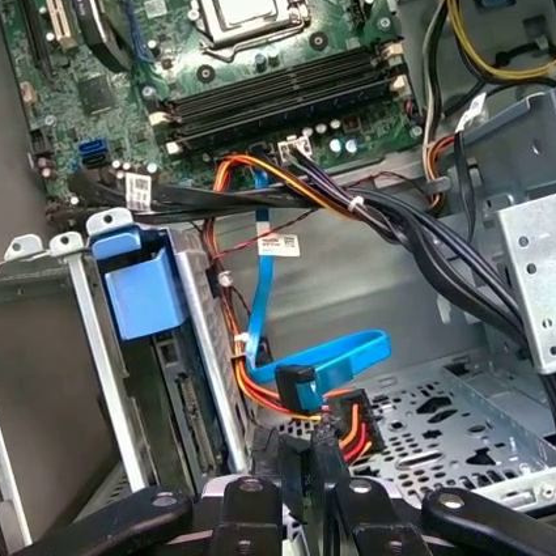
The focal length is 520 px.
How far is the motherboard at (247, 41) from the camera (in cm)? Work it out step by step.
Physical span ≈ 24.9 cm
Endpoints: (14, 65), (396, 26)
Span in the image = √((396 − 14)² + (65 − 26)²) = 384 px
Depth = focal length × physical span ÷ span in the image = 520 × 24.9 ÷ 384 = 33.7 cm
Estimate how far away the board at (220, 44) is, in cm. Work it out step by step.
Physical span ≈ 24.8 cm
Endpoints: (14, 65), (395, 27)
Span in the image = √((395 − 14)² + (65 − 27)²) = 383 px
Depth = focal length × physical span ÷ span in the image = 520 × 24.8 ÷ 383 = 33.7 cm
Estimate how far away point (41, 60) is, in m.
0.326
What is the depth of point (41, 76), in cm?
33.4
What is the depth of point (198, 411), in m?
0.200
